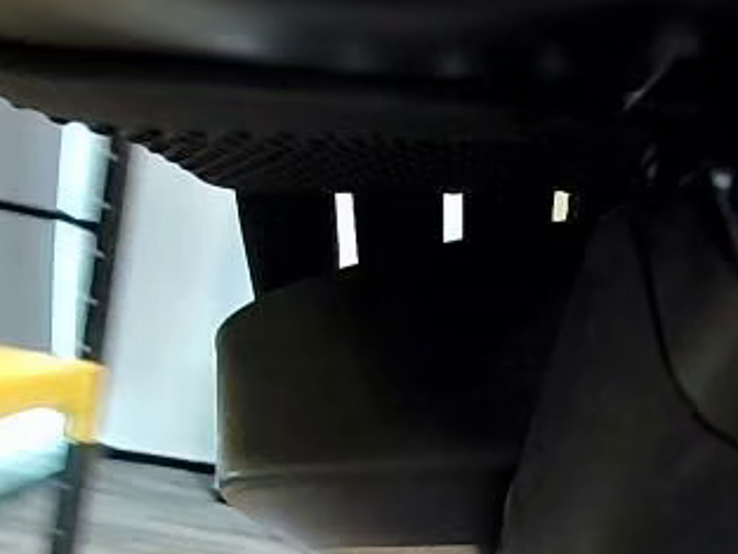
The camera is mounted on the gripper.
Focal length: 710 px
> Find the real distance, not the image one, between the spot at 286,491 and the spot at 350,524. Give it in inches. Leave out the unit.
0.4
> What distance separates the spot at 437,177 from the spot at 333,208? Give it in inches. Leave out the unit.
1.9
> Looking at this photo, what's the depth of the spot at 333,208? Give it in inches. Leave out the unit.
5.0
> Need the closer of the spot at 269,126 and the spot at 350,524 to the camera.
spot at 269,126
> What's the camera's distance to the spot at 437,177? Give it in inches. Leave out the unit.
3.2
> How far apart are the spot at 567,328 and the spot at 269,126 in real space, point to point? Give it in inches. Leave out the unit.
1.3
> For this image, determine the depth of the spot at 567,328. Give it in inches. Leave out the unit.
2.7
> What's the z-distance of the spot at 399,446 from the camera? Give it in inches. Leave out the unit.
3.5
